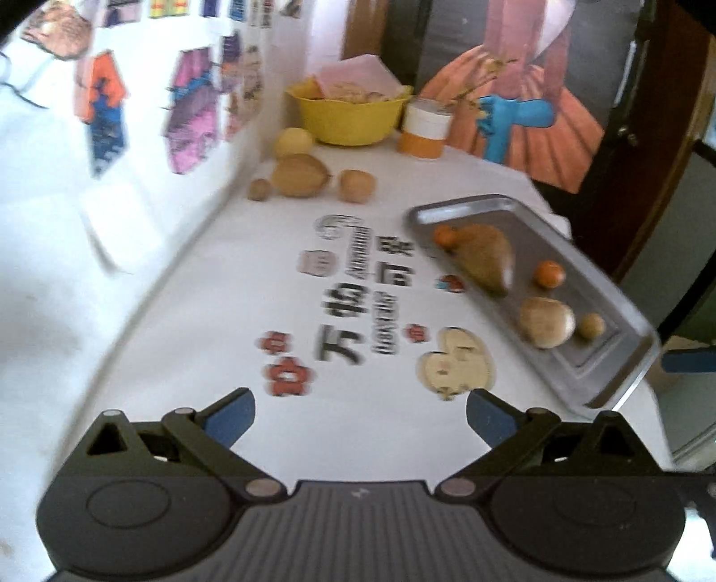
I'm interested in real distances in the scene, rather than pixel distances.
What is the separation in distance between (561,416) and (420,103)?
513 mm

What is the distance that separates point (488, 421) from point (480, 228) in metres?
0.23

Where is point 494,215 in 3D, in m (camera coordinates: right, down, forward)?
(0.185, -0.133, 0.419)

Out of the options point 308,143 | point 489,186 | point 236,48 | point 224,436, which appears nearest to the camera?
point 224,436

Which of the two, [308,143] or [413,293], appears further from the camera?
[308,143]

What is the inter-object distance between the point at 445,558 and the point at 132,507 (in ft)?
0.19

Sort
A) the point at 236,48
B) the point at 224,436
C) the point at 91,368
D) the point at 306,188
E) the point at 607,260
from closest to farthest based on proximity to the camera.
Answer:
the point at 224,436
the point at 91,368
the point at 236,48
the point at 306,188
the point at 607,260

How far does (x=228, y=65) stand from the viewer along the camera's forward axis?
23.2 cm

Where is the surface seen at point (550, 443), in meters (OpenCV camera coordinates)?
(0.052, 0.036, 0.075)

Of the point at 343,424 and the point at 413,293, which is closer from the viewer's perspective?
the point at 343,424

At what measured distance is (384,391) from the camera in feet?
0.72

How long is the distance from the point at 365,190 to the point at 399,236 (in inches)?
2.82

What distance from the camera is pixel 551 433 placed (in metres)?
0.08

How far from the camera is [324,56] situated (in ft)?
1.71

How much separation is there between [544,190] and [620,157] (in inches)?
12.08

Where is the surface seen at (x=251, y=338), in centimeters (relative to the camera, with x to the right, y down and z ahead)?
(-7.9, 1.9, 23.2)

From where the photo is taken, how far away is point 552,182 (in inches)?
33.90

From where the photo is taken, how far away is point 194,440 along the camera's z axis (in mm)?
75

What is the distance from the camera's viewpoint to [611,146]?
719mm

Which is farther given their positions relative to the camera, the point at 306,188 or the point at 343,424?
the point at 306,188

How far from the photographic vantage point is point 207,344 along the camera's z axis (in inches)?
8.68

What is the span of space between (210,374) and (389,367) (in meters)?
0.12

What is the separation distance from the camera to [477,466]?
66 millimetres
